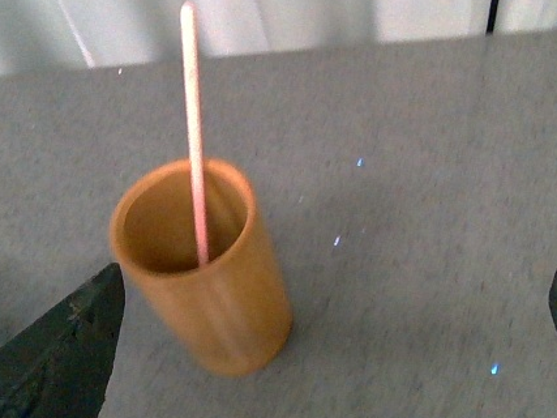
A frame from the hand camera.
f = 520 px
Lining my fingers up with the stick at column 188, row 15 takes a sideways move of 0.058 metres left.
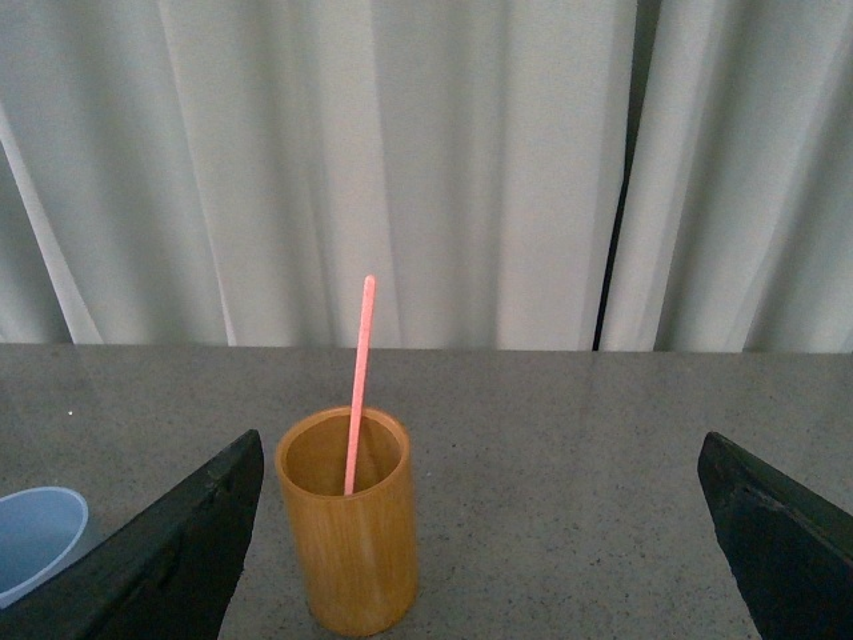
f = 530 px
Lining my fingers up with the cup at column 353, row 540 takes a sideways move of 0.050 metres left.
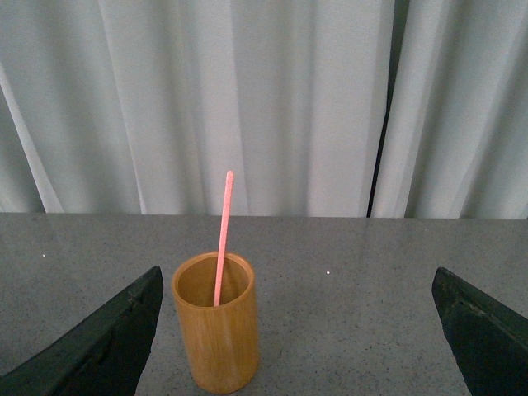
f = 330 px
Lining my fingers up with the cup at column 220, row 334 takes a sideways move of 0.048 metres left.
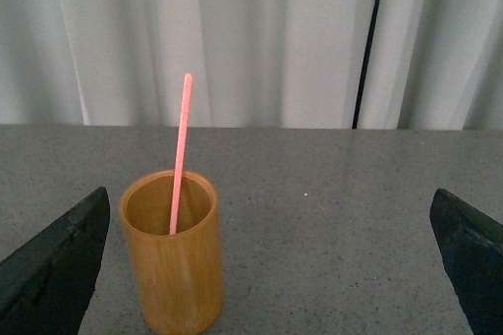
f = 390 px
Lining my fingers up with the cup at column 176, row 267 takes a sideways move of 0.050 metres left.
